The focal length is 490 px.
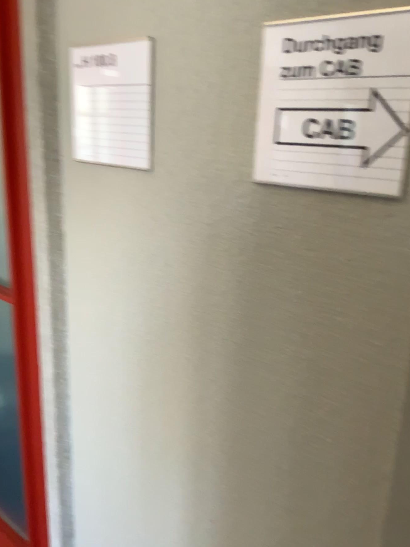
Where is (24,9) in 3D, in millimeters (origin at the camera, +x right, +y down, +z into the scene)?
(-352, -514, 944)

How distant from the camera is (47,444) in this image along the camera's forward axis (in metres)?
1.23

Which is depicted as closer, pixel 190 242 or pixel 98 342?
pixel 190 242

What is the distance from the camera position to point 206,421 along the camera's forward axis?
90 cm

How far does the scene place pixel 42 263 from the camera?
3.54ft

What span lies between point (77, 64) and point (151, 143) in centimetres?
25

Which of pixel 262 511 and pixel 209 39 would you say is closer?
pixel 209 39

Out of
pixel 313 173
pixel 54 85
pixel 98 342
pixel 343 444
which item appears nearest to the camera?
pixel 313 173

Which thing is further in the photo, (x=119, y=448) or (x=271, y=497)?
(x=119, y=448)

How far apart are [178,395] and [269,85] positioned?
0.57m

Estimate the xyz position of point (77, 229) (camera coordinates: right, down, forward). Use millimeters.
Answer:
(-266, -93, 1020)

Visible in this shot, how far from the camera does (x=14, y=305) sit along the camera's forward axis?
125 centimetres

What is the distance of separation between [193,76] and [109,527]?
102 cm

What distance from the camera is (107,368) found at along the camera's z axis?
106cm

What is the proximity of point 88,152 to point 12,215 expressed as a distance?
1.15 feet

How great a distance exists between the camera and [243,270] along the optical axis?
2.55 feet

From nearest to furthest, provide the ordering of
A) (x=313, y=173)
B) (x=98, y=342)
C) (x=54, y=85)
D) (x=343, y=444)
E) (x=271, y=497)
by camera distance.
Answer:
(x=313, y=173)
(x=343, y=444)
(x=271, y=497)
(x=54, y=85)
(x=98, y=342)

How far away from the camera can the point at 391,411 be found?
2.13ft

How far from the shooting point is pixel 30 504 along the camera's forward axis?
1.48m

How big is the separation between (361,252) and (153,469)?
2.16ft

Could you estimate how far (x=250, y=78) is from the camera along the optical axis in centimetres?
70

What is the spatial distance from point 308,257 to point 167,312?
312mm

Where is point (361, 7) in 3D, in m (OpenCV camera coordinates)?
(0.19, -0.32, 0.58)
